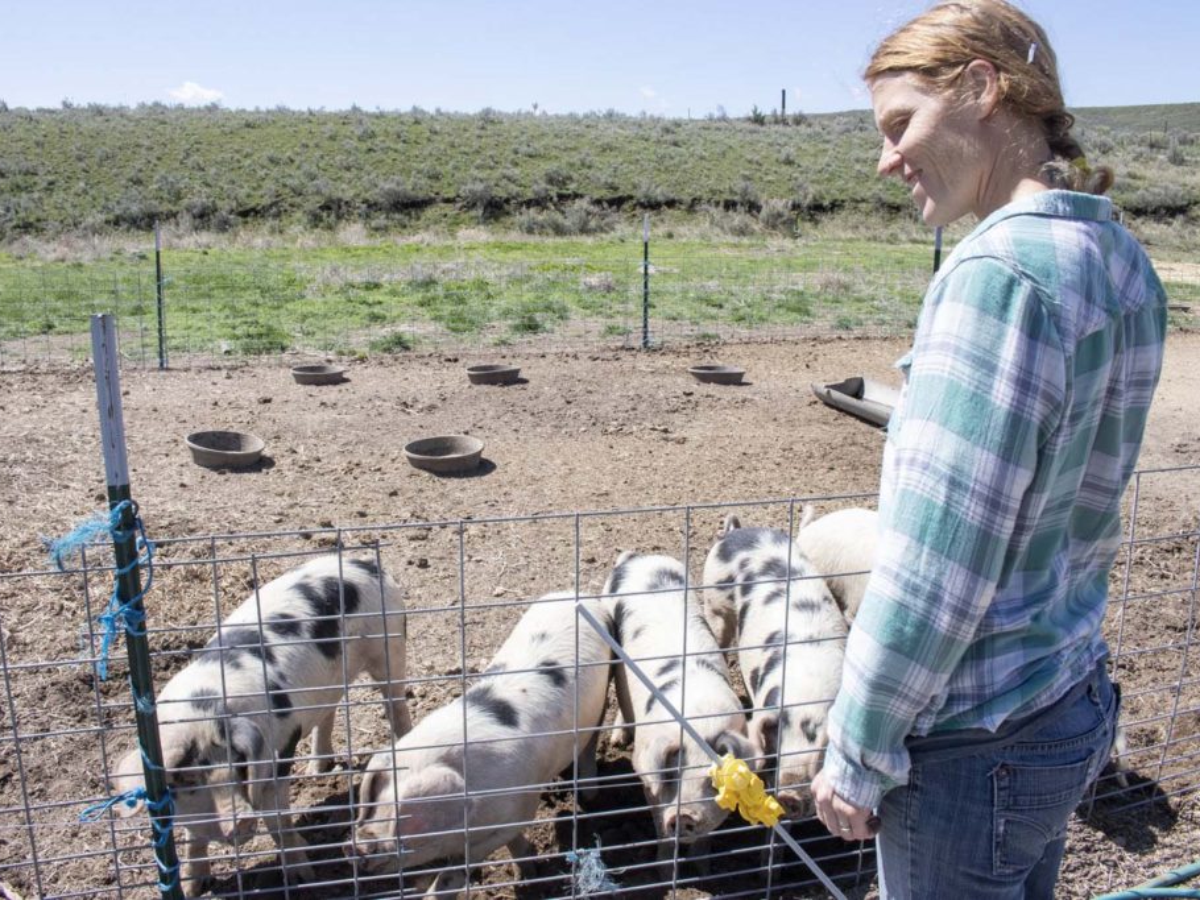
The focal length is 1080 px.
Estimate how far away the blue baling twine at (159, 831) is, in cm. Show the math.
Edges: (80, 810), (182, 898)
Real size ≈ 38.2 cm
Size in pixels = √((182 − 80)² + (898 − 810)²) = 135 px
Depth = focal length × real size / size in pixels = 1080 × 38.2 / 135 = 305.6 cm
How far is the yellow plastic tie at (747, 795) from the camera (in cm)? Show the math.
Edges: (717, 762), (775, 826)
Real size ≈ 18.9 cm
Size in pixels = √((775 − 717)² + (826 − 762)²) = 86 px
Depth = focal length × real size / size in pixels = 1080 × 18.9 / 86 = 237.3 cm
